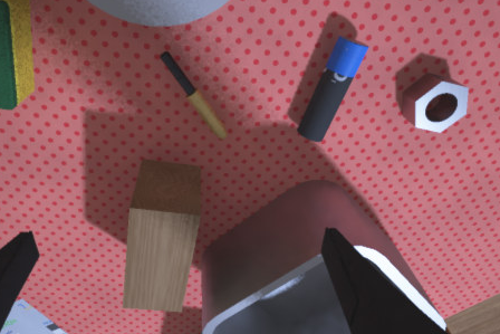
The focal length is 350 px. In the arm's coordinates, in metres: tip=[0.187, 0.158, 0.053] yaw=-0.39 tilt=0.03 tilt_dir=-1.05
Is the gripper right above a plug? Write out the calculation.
Plug: pixel (195, 97)
Spot straight below the gripper: (189, 98)
Offset right in the picture: about 0.004 m
Offset up in the picture: about 0.004 m
Picture right, in the arm's axes = (cos(yaw), sin(yaw)) = (cos(-0.39), sin(-0.39)) = (0.925, -0.380)
Picture up, in the arm's axes = (-sin(yaw), cos(yaw)) = (0.380, 0.925)
Move = offset right * picture right + offset up * picture up = 0.004 * (0.925, -0.380) + 0.004 * (0.380, 0.925) = (0.005, 0.002) m
New position = tip + move = (0.187, 0.158) + (0.005, 0.002) = (0.192, 0.160) m
Length of the move = sqrt(0.005^2 + 0.002^2) = 0.005 m
Lined up (within 0.02 m)? 0.005 < 0.02, so yes
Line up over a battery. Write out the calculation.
Battery: pixel (332, 87)
Spot straight below the gripper: (189, 98)
Offset right in the picture: about 0.087 m
Offset up in the picture: about 0.013 m
Picture right, in the arm's axes = (cos(yaw), sin(yaw)) = (cos(-0.39), sin(-0.39)) = (0.925, -0.380)
Picture up, in the arm's axes = (-sin(yaw), cos(yaw)) = (0.380, 0.925)
Move = offset right * picture right + offset up * picture up = 0.087 * (0.925, -0.380) + 0.013 * (0.380, 0.925) = (0.085, -0.021) m
New position = tip + move = (0.187, 0.158) + (0.085, -0.021) = (0.272, 0.137) m
Length of the move = sqrt(0.085^2 + (-0.021)^2) = 0.088 m
Lined up to begin with (within 0.02 m)? 0.088 >= 0.02, so no
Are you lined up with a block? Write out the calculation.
Block: pixel (162, 235)
Spot straight below the gripper: (189, 98)
Offset right in the picture: about -0.018 m
Offset up in the picture: about -0.068 m
Picture right, in the arm's axes = (cos(yaw), sin(yaw)) = (cos(-0.39), sin(-0.39)) = (0.925, -0.380)
Picture up, in the arm's axes = (-sin(yaw), cos(yaw)) = (0.380, 0.925)
Move = offset right * picture right + offset up * picture up = -0.018 * (0.925, -0.380) + (-0.068) * (0.380, 0.925) = (-0.042, -0.056) m
New position = tip + move = (0.187, 0.158) + (-0.042, -0.056) = (0.145, 0.102) m
Length of the move = sqrt((-0.042)^2 + (-0.056)^2) = 0.070 m
Lined up (within 0.02 m)? 0.070 >= 0.02, so no
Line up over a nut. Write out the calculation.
Nut: pixel (442, 110)
Spot straight below the gripper: (189, 98)
Offset right in the picture: about 0.168 m
Offset up in the picture: about -0.008 m
Picture right, in the arm's axes = (cos(yaw), sin(yaw)) = (cos(-0.39), sin(-0.39)) = (0.925, -0.380)
Picture up, in the arm's axes = (-sin(yaw), cos(yaw)) = (0.380, 0.925)
Move = offset right * picture right + offset up * picture up = 0.168 * (0.925, -0.380) + (-0.008) * (0.380, 0.925) = (0.152, -0.071) m
New position = tip + move = (0.187, 0.158) + (0.152, -0.071) = (0.339, 0.087) m
Length of the move = sqrt(0.152^2 + (-0.071)^2) = 0.168 m
Lined up to begin with (within 0.02 m)? 0.168 >= 0.02, so no
